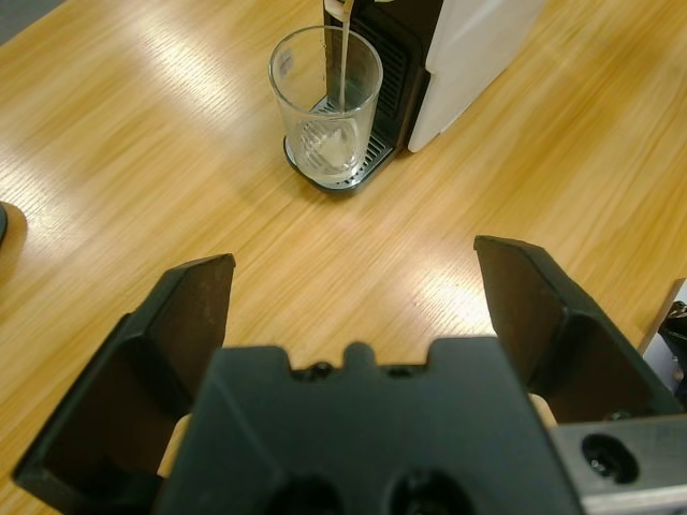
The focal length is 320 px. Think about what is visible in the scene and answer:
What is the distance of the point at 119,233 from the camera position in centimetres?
28.0

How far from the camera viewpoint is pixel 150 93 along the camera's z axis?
31.7 centimetres

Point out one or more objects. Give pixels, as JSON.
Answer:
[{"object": "glass", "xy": [327, 107]}]

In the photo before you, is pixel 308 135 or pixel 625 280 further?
pixel 625 280

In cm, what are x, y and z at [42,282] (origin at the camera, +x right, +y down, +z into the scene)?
(-26.1, 0.4, 26.6)

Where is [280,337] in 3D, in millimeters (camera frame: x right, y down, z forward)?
(-59, 50, 267)

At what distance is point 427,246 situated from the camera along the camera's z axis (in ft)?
0.965

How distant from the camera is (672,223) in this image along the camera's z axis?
1.036ft

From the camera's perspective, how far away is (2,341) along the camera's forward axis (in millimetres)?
252

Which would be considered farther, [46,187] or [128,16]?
[128,16]

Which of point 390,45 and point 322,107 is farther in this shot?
point 322,107

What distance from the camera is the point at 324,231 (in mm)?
292

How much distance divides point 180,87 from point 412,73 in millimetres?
244

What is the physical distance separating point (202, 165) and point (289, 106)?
0.141 meters

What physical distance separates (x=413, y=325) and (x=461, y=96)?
8.32 inches

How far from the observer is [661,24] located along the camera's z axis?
0.387 meters

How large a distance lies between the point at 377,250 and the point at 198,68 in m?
0.267

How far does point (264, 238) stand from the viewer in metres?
0.287
